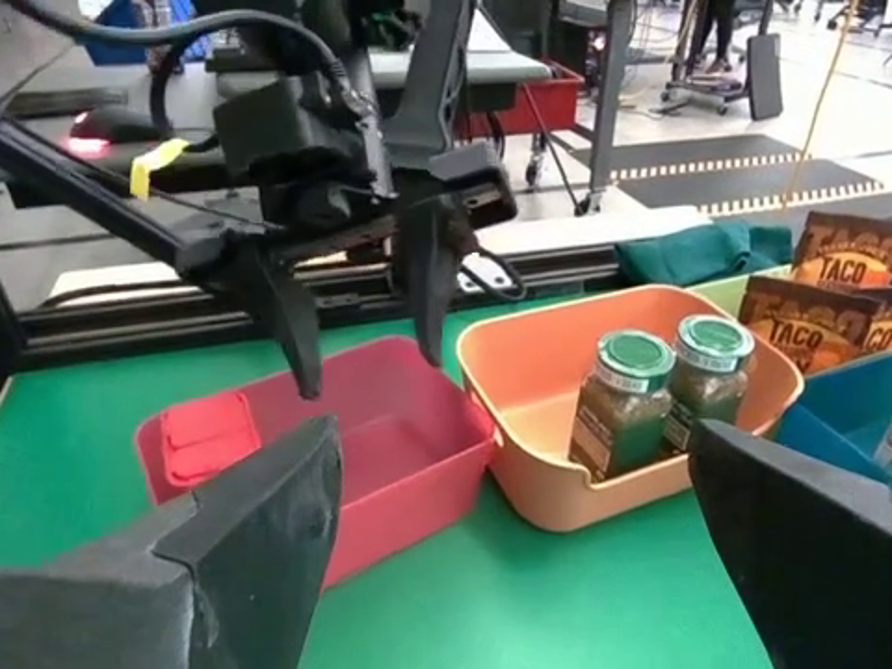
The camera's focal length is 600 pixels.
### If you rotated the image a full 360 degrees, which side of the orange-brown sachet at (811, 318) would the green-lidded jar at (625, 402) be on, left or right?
Left

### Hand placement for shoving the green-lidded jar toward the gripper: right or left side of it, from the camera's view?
Right

